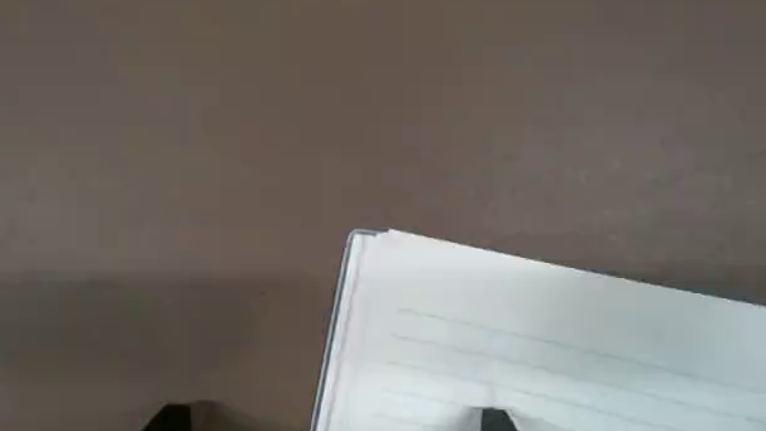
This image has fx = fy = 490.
Quick one: lateral offset from the jaws to the notebook?
Answer: Right: 3.3 inches.
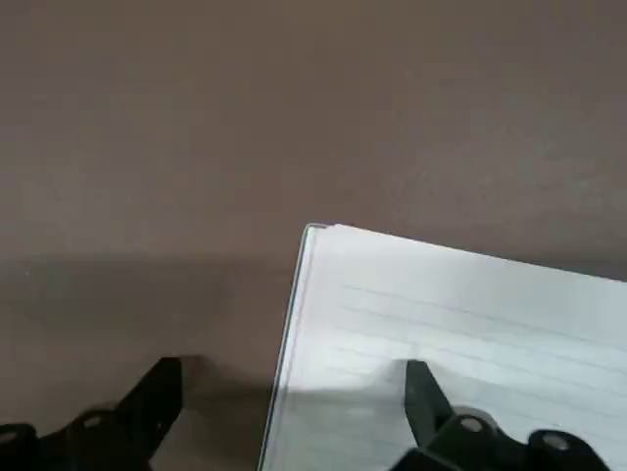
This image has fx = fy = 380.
Quick one: lateral offset from the jaws to the notebook?
Answer: Right: 3.3 inches.
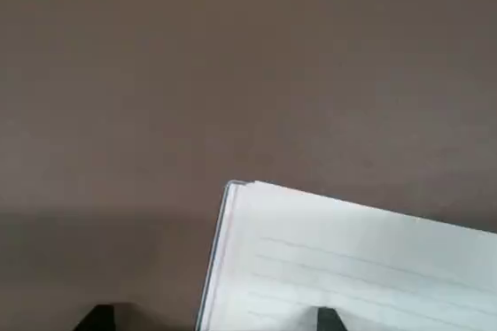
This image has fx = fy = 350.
Quick one: lateral offset from the jaws to the notebook?
Answer: Right: 3.3 inches.
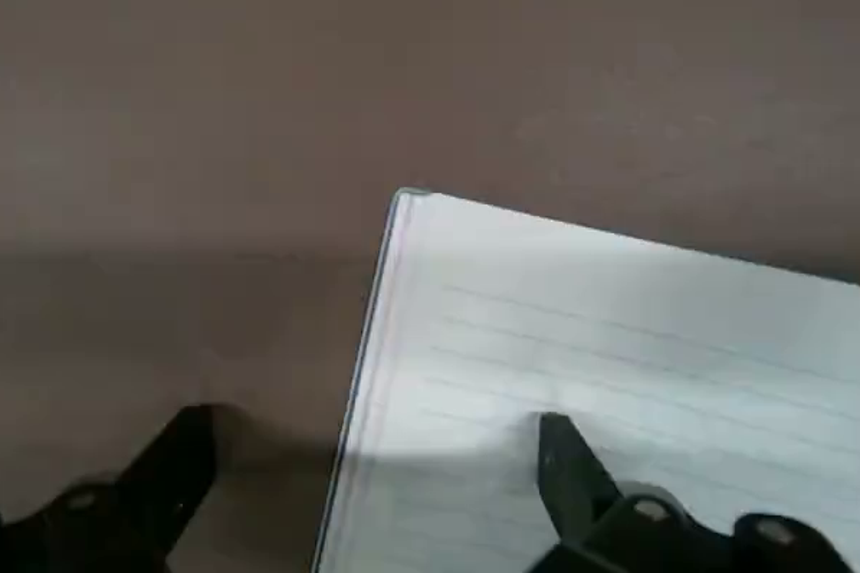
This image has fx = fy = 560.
Quick one: lateral offset from the jaws to the notebook?
Answer: Right: 3.3 inches.
